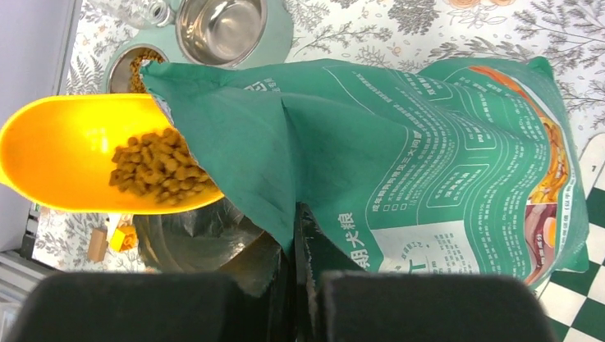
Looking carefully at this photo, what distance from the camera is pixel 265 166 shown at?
120 mm

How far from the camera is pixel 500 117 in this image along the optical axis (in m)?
0.209

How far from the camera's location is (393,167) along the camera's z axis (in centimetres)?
16.3

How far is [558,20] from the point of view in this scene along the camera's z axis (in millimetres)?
394

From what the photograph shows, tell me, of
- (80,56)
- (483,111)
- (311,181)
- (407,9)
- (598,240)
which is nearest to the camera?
(311,181)

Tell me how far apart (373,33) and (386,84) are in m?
0.308

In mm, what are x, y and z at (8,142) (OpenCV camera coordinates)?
(-143, -14, 168)

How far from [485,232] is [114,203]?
198mm

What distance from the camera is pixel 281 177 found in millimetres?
123

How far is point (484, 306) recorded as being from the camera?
3.2 cm

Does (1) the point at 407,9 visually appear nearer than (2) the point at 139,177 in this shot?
No

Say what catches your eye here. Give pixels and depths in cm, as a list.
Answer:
- bag (437, 155): 17.0 cm

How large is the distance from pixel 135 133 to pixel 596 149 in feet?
1.469

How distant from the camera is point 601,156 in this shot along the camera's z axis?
38.0 centimetres

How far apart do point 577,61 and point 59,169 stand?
0.489 metres

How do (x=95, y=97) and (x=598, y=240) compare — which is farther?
(x=598, y=240)

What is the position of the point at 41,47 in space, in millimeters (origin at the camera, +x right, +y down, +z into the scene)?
(-484, -230, 640)

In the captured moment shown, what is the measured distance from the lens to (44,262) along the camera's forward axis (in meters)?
0.612
